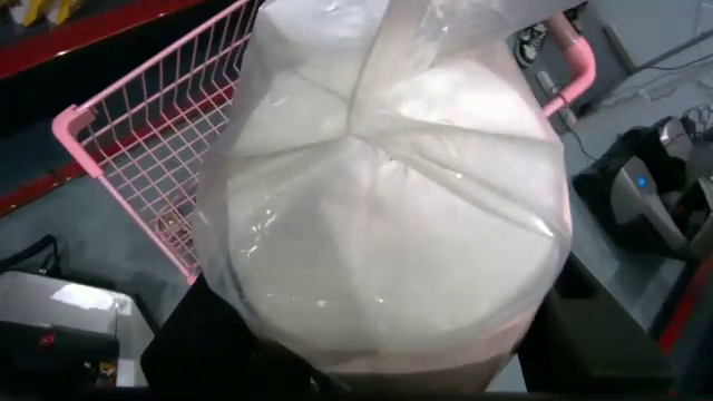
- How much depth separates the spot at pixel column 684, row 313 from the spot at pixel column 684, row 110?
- 0.30 metres.
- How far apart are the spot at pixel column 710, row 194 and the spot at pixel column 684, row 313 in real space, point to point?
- 0.57 metres.
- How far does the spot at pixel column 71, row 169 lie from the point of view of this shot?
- 0.93 metres.
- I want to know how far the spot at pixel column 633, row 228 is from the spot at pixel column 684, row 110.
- 0.98 metres.
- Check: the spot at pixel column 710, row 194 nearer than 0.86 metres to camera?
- No.
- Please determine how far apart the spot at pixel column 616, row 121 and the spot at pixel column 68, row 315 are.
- 2.21 metres.
